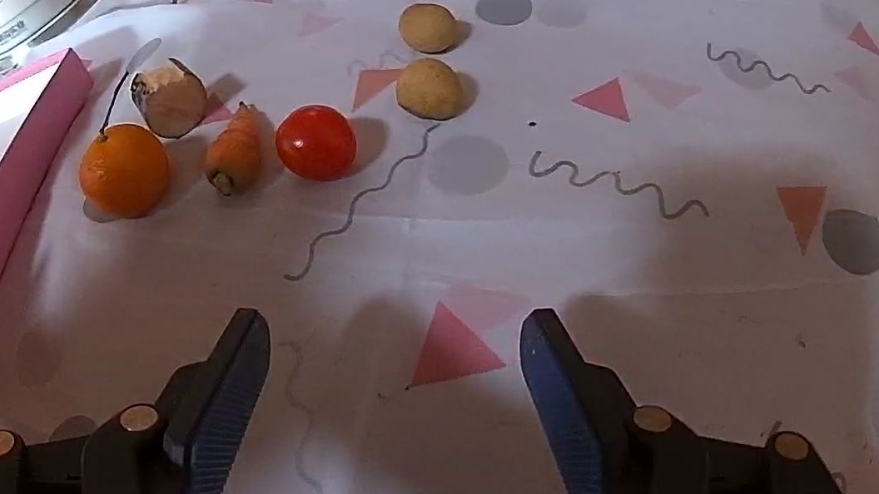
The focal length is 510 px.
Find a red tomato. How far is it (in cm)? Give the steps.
Pixel: (314, 141)
Edges: (275, 143), (355, 143)
Apparent size = 355 − 275 = 80 px
Physical size ≈ 3.1 cm
Depth = focal length × physical size ÷ apparent size = 510 × 3.1 ÷ 80 = 19.8 cm
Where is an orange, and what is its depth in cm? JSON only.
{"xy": [124, 164], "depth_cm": 18.6}
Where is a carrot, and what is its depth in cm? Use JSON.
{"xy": [235, 152], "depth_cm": 19.4}
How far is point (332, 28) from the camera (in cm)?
27.5
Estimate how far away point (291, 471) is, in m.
0.124
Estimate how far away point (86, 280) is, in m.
0.181
